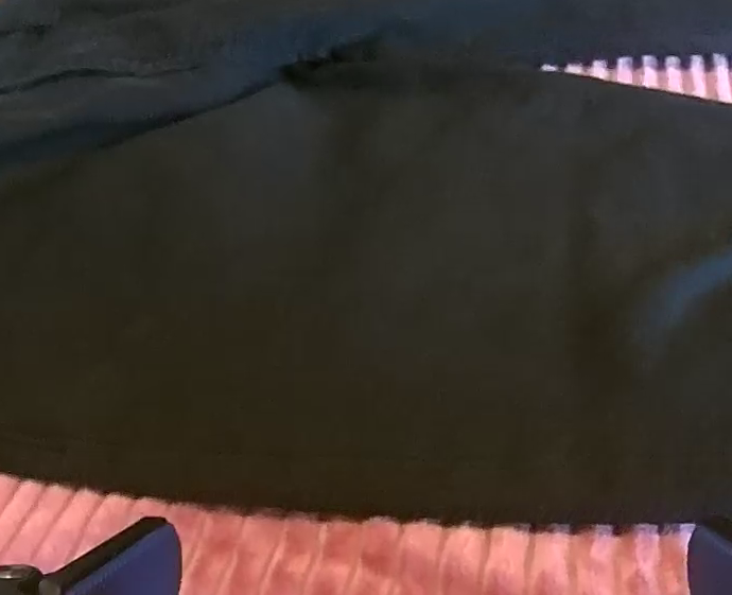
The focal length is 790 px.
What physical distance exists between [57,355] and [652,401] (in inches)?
9.69

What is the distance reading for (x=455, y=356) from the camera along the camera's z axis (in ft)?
1.000

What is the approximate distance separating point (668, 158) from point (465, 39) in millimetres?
142

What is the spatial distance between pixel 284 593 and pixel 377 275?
0.139 metres

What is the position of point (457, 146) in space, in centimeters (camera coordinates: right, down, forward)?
(4.4, -7.4, 38.4)

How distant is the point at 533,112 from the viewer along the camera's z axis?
1.287 feet

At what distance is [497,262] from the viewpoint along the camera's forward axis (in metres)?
0.334

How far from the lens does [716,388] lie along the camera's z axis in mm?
281

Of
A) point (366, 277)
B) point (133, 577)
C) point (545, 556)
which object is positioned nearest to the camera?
point (133, 577)

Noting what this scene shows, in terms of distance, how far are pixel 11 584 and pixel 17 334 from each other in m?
0.272

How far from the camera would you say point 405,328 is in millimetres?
316

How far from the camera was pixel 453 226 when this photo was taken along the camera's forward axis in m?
0.350

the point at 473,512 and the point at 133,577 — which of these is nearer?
the point at 133,577

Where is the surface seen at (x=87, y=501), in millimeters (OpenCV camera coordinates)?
(-108, 76, 285)

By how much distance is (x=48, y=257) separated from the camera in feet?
1.201

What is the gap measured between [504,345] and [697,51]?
24.5 centimetres

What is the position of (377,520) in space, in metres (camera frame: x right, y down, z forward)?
(0.003, 0.076, 0.267)

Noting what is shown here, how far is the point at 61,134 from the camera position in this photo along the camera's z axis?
0.416 meters

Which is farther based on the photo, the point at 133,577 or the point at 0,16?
the point at 0,16

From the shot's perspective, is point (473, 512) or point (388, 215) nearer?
point (473, 512)

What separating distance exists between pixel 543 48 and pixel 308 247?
0.190 m

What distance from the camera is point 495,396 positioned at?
11.50 inches

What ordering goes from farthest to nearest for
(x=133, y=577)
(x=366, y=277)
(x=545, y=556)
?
(x=366, y=277), (x=545, y=556), (x=133, y=577)
